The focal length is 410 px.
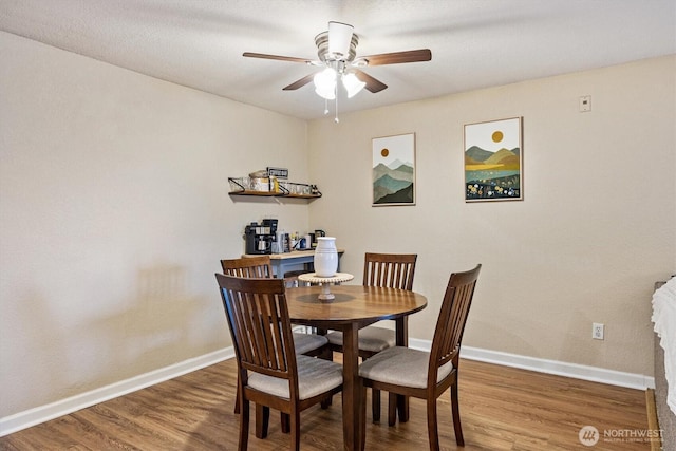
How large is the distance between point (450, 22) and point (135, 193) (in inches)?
95.5

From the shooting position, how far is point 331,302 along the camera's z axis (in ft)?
7.66

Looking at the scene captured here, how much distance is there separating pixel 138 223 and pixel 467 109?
9.34ft

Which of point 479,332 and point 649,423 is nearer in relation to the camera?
point 649,423

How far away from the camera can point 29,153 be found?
249 centimetres

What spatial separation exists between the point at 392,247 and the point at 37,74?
3053mm

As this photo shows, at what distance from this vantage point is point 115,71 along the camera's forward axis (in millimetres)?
2918

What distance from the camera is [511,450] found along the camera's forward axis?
84.0 inches

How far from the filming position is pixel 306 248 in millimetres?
4352

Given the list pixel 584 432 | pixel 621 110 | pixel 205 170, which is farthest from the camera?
pixel 205 170

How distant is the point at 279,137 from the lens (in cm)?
429

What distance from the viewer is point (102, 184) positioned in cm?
285

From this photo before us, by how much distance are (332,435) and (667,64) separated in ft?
10.7

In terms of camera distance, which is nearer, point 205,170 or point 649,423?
point 649,423

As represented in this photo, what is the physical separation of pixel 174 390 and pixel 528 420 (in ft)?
7.80

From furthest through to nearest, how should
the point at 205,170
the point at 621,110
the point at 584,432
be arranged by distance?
the point at 205,170, the point at 621,110, the point at 584,432

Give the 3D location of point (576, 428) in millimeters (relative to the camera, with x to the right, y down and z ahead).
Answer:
(1368, 1165, 2359)

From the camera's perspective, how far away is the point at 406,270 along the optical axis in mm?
3010

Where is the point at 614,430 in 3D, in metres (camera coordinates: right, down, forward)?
(1.57, 1.16, 2.33)

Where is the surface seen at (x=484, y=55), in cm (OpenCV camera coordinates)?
(99, -115, 278)

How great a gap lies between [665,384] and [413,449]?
1263mm

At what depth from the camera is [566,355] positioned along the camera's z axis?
319cm

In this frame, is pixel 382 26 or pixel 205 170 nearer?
pixel 382 26
